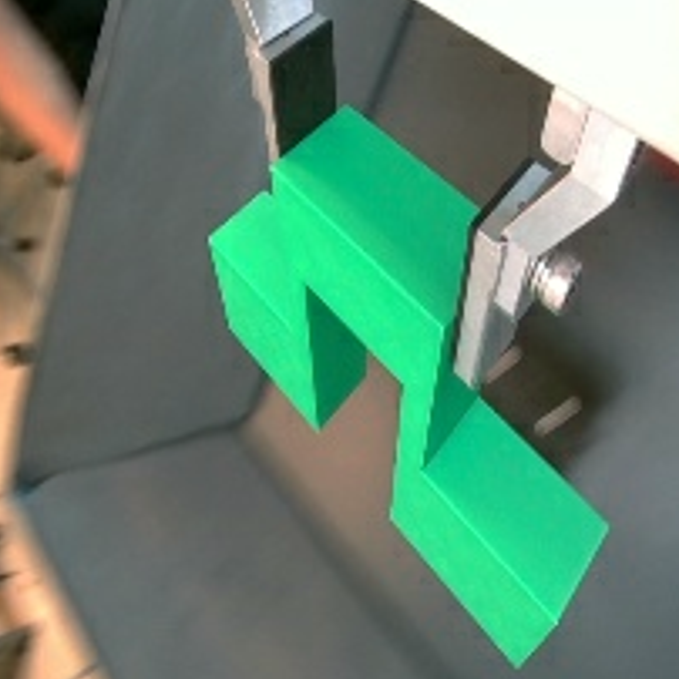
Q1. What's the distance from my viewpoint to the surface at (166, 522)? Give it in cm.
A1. around 51.4 cm

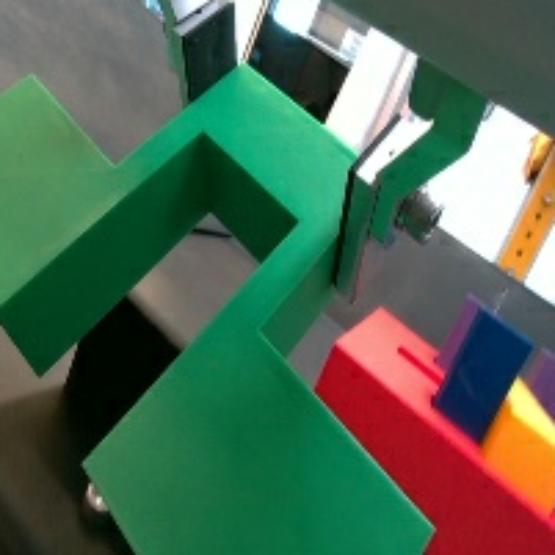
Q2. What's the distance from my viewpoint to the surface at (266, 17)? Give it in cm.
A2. around 368.3 cm

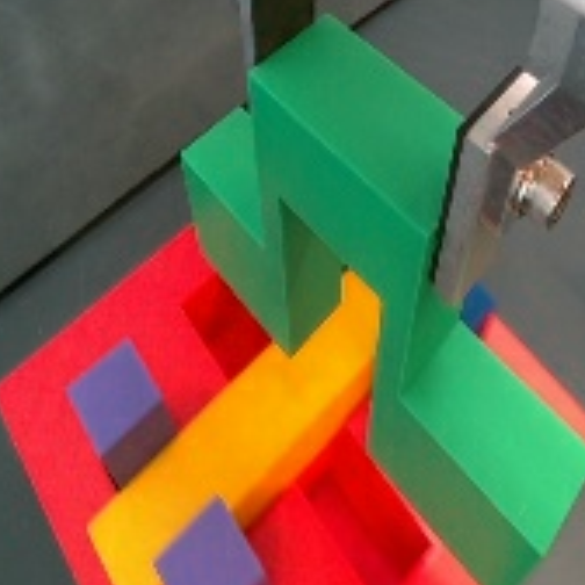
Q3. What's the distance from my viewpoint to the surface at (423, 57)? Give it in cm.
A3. around 48.2 cm

